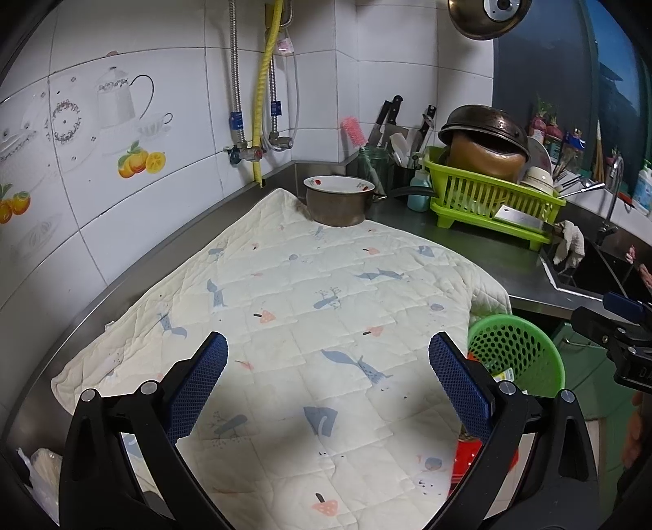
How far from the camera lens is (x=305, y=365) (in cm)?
32.7

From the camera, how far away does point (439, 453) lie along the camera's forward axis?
21.2 centimetres

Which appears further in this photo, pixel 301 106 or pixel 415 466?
pixel 301 106

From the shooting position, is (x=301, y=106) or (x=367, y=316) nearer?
(x=367, y=316)

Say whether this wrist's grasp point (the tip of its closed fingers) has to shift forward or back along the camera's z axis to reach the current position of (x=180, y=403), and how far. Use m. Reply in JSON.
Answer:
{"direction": "back", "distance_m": 0.068}

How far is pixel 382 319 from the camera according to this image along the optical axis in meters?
0.388

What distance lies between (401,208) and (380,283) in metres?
0.370

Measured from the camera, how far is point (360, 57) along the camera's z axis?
26.15 inches

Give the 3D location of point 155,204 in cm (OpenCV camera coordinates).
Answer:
(-30.7, -10.4, 36.1)

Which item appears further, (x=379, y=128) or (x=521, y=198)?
(x=379, y=128)

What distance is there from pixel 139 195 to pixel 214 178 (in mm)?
192

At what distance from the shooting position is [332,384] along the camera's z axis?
11.95 inches

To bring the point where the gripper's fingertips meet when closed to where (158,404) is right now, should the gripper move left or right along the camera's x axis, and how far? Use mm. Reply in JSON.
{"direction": "left", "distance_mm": 53}

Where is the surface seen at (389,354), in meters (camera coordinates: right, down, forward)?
(0.087, 0.131, 0.335)

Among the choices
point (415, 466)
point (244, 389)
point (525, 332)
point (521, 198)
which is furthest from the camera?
point (521, 198)

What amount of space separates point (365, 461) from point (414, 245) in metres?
0.459

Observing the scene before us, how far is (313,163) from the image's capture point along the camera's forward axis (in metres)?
0.738

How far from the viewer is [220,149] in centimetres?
47.5

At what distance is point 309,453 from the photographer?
22.6 cm

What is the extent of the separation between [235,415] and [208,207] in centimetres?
41.3

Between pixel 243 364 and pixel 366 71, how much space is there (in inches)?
36.86

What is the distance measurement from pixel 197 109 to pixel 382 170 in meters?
0.562

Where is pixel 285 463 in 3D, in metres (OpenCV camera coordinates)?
(-0.049, 0.227, 0.215)

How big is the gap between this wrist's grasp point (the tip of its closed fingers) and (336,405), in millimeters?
205

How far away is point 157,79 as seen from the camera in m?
0.267

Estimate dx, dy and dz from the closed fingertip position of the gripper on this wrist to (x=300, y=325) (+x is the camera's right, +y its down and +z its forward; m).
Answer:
(-0.044, 0.062, 0.254)

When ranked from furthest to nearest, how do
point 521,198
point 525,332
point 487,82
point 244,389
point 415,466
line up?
1. point 487,82
2. point 521,198
3. point 525,332
4. point 244,389
5. point 415,466
